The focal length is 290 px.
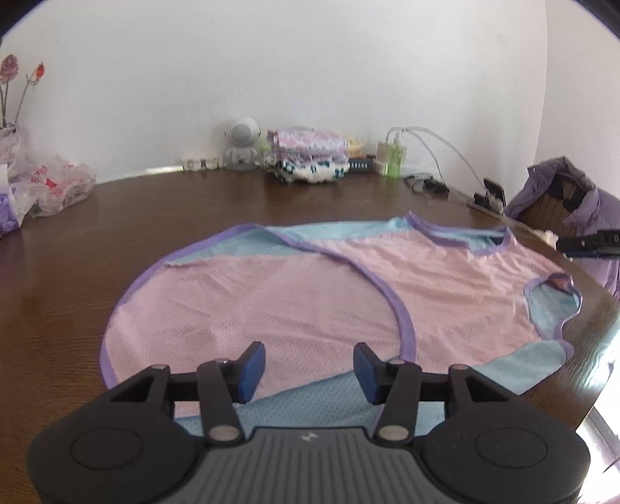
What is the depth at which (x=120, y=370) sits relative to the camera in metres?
0.156

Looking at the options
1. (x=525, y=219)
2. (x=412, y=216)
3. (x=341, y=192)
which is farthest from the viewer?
(x=525, y=219)

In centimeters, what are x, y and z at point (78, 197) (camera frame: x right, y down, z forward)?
(-50.0, -18.0, 45.6)

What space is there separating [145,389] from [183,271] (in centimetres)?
19.7

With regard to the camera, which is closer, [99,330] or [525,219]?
[99,330]

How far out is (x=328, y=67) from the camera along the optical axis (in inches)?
24.14

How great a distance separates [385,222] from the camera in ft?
1.284

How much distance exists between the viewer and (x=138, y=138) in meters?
0.574

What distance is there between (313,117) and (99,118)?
1.903 ft

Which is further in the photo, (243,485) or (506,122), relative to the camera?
(506,122)

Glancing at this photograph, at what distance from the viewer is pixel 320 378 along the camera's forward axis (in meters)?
0.176

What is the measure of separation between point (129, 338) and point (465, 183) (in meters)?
1.151

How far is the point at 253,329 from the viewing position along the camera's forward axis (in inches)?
8.14

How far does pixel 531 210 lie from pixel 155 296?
3.672 feet

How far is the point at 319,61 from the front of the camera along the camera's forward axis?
59.8 cm

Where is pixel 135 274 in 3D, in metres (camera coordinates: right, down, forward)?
(-0.178, -0.006, 0.256)

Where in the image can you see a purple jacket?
(562, 194)

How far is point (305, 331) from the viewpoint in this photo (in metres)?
0.210

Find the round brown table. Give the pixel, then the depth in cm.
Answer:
[116, 217], 38.0 cm
